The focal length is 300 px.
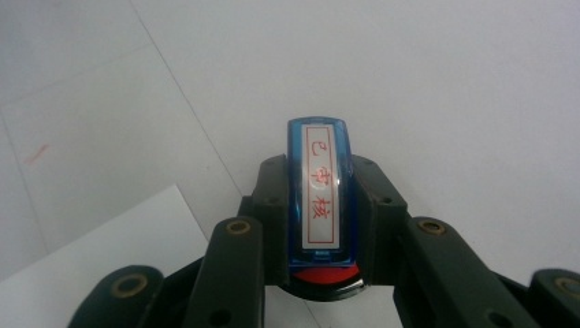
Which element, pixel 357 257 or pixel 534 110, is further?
pixel 534 110

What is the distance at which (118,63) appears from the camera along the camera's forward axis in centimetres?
18.0

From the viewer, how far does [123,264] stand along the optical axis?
139mm

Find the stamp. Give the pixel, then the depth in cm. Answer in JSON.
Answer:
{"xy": [322, 198], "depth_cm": 8.6}

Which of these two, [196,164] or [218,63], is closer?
[196,164]

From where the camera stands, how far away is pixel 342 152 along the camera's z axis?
0.298 ft

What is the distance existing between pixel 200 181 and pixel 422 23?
17.7cm

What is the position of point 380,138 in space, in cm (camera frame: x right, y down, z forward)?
(5.1, -1.4, 16.7)

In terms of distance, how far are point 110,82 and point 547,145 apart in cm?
25.7

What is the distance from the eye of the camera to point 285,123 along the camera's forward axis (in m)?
0.17

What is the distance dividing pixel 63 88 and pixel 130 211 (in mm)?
90

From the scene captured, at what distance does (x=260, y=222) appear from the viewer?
7.4 cm

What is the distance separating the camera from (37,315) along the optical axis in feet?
0.43

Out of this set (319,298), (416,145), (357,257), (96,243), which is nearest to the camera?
(357,257)

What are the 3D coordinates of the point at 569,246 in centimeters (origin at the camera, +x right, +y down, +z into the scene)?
(14.0, 4.2, 14.8)

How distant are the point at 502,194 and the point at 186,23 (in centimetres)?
21.3

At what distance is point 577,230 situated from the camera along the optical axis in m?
0.15

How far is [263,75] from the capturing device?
180 millimetres
